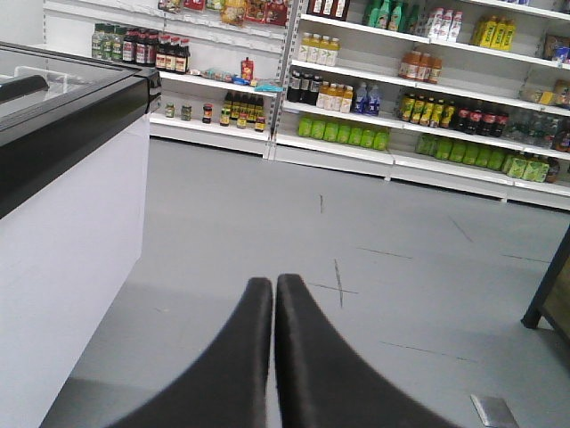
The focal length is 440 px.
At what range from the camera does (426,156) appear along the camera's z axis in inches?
137.60

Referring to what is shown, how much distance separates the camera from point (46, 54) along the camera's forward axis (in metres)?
0.968

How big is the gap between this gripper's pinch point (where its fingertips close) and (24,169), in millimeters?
474

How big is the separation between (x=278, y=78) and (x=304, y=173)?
81.5 centimetres

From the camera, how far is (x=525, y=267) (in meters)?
2.332

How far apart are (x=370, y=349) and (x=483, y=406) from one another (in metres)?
0.372

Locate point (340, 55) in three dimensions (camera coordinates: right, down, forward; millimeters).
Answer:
(496, -1052, 3321)

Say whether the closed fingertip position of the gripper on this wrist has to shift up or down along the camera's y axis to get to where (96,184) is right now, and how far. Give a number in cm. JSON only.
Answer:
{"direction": "up", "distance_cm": 5.1}

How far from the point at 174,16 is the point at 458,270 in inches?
100.82

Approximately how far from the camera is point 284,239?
2149mm

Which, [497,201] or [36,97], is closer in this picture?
[36,97]

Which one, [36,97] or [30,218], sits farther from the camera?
[36,97]

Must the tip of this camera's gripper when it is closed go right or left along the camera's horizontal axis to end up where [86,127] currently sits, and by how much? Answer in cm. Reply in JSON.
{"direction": "left", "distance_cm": 27.8}

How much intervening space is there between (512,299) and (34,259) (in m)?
2.028

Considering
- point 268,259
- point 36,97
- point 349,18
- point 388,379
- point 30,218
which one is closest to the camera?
point 30,218

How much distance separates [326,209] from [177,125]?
128.0 cm

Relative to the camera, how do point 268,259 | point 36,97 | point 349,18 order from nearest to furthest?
1. point 36,97
2. point 268,259
3. point 349,18

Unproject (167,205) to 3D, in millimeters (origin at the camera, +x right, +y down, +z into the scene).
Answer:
(-546, 50, 2256)

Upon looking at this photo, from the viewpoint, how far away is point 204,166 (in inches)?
113.06

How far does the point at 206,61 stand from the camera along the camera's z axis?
11.085ft

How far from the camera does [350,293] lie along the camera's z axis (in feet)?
5.965

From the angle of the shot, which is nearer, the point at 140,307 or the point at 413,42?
the point at 140,307

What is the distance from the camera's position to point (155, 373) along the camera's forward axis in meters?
1.272

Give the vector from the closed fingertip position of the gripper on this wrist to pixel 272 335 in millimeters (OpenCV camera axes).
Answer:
(-1, 7, -4)

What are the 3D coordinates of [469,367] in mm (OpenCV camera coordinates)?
(674, 594, 1537)

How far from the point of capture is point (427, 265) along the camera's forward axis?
216.1 centimetres

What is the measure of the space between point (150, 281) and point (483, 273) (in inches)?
62.63
